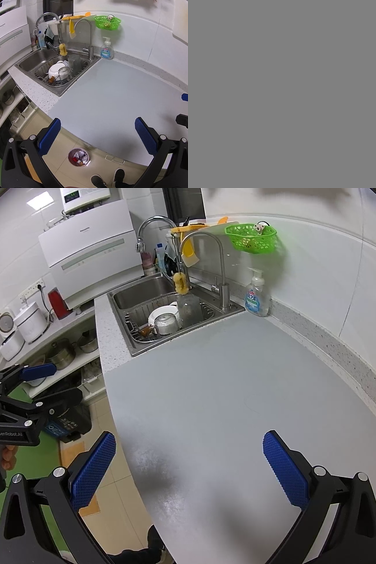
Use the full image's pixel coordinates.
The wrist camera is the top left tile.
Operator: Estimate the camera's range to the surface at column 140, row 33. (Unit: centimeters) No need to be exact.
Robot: 38 cm
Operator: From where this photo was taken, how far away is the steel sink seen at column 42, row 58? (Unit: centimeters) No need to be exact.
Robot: 82 cm
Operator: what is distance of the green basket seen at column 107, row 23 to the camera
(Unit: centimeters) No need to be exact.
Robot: 35 cm
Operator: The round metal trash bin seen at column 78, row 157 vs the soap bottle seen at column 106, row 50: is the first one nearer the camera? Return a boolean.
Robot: False
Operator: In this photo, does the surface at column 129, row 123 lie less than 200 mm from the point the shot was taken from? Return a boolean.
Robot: False
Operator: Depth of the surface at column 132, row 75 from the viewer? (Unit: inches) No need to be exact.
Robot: 18 in
